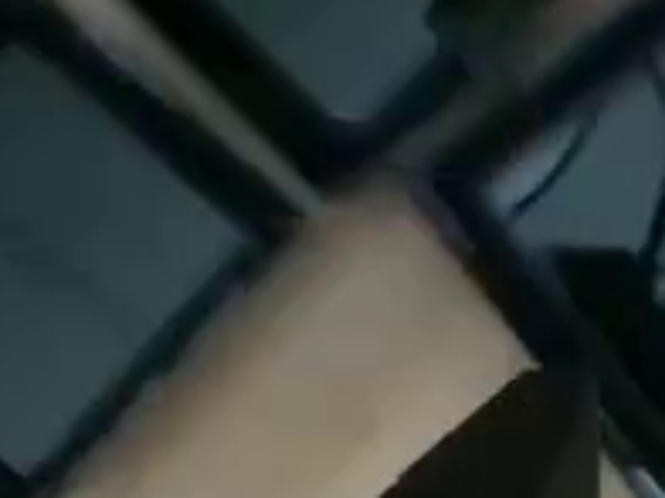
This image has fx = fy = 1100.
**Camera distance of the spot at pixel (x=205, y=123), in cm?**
16 centimetres

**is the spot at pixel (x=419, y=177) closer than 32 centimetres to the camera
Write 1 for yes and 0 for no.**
1

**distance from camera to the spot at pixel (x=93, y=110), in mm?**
162 millimetres

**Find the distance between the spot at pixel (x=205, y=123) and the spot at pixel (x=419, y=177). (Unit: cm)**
3 centimetres

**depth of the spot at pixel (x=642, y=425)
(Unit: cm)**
15 centimetres

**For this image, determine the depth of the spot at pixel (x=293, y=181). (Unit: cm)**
16 centimetres

